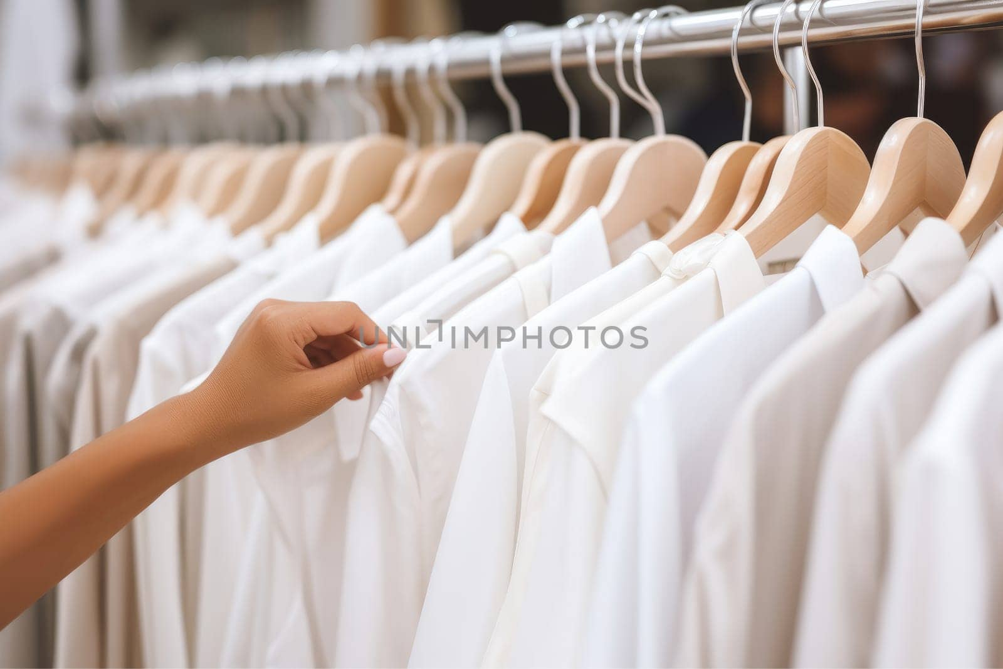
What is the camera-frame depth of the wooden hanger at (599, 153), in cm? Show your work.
Edges: (597, 23), (552, 233)
Real span across the line of sight ≈ 20.5 cm
Span in the image = √((597 - 552)² + (233 - 23)²) = 215 px
Focal length ≈ 850 px
Distance from the camera = focal length × real span / span in the image = 850 × 20.5 / 215 = 81.0 cm
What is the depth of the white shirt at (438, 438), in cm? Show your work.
Edges: (586, 212), (354, 667)
Real span across the line of sight ≈ 39.1 cm
Span in the image = √((586 - 354)² + (667 - 212)²) = 511 px
Distance from the camera = focal length × real span / span in the image = 850 × 39.1 / 511 = 65.0 cm
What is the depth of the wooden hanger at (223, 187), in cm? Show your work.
Edges: (241, 146), (209, 219)
Real span across the line of sight ≈ 11.3 cm
Span in the image = √((241 - 209)² + (219 - 146)²) = 80 px
Distance from the camera = focal length × real span / span in the image = 850 × 11.3 / 80 = 120.1 cm
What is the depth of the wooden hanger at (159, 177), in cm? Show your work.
Edges: (174, 146), (142, 215)
Real span across the line of sight ≈ 12.2 cm
Span in the image = √((174 - 142)² + (215 - 146)²) = 76 px
Distance from the camera = focal length × real span / span in the image = 850 × 12.2 / 76 = 136.4 cm
